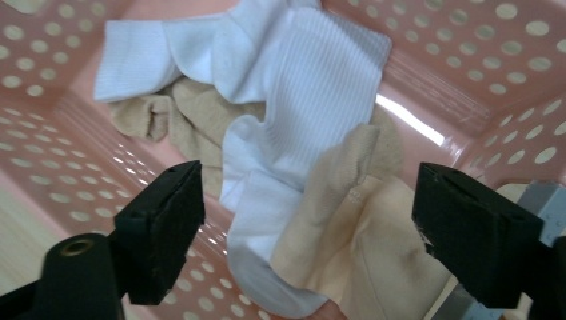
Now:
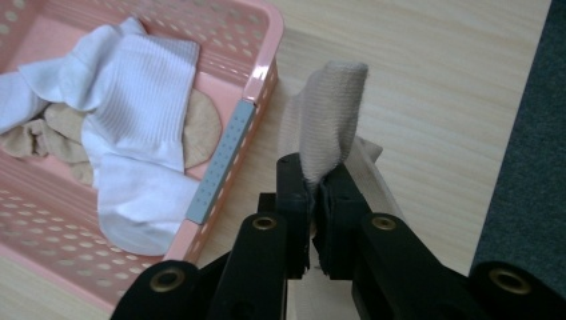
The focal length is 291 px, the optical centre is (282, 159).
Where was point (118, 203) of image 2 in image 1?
[252, 234]
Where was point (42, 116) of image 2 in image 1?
[169, 92]
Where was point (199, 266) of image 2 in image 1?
out of view
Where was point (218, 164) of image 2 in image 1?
hidden
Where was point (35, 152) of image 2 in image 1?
[149, 135]
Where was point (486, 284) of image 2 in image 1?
on the gripper
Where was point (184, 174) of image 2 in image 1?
hidden
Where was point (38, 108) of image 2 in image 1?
[168, 82]
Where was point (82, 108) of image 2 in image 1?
[233, 100]
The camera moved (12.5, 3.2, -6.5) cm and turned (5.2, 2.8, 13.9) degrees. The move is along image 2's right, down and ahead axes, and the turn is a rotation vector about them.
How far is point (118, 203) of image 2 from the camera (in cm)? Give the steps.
Match in image 1: (252, 234)
Lens distortion: small
Without the rotation = (252, 234) rotated by (-5.2, -2.8, -13.9) degrees = (259, 270)
Disparity in x = 259 - 118 = 141 px
Pixels from centre = 259 - 282 = -23 px
Depth = (focal length * move right - pixels from centre * move ahead) / disparity = (291 * 12.5 - (-23) * (-6.5)) / 141 = (3637.5 - 149.5) / 141 = 3488 / 141 = 24.7 cm
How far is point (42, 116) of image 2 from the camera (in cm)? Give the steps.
Match in image 1: (169, 92)
Lens distortion: small
Without the rotation = (169, 92) rotated by (-5.2, -2.8, -13.9) degrees = (144, 149)
Disparity in x = 144 - 42 = 102 px
Pixels from centre = 144 - 282 = -138 px
Depth = (focal length * move right - pixels from centre * move ahead) / disparity = (291 * 12.5 - (-138) * (-6.5)) / 102 = (3637.5 - 897) / 102 = 2740.5 / 102 = 26.9 cm
